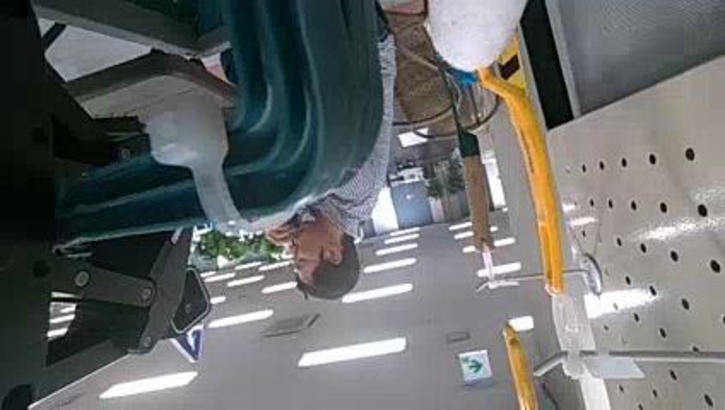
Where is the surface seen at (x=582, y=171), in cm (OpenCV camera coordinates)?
(17.8, -3.1, 30.2)

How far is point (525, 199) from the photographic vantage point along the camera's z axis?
7.250 ft

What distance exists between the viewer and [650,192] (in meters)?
0.221

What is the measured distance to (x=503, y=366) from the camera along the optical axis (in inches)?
115.04

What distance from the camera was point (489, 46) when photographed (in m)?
0.172

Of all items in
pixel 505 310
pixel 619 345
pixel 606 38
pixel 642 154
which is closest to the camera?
pixel 642 154

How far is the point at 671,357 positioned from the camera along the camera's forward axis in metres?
0.161

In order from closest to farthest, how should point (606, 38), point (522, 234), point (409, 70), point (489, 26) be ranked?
1. point (489, 26)
2. point (606, 38)
3. point (409, 70)
4. point (522, 234)

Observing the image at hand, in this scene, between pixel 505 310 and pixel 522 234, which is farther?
pixel 505 310

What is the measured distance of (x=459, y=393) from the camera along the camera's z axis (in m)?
2.808

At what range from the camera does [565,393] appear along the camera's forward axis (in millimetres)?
2248

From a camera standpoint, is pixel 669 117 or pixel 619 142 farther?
pixel 619 142

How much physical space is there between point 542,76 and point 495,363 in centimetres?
309.2

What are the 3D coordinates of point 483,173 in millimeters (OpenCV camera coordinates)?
(108, -33, 339)

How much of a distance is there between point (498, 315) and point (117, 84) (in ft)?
11.541

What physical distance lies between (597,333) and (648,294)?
122 millimetres

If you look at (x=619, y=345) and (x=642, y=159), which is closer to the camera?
(x=642, y=159)

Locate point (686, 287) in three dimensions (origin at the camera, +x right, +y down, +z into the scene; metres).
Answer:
(0.182, 0.045, 0.209)

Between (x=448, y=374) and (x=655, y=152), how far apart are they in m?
3.161

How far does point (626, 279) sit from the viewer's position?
27.4 cm

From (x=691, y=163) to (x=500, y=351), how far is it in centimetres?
327.7

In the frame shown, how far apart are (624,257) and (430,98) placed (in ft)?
4.678

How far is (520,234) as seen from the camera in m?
2.523
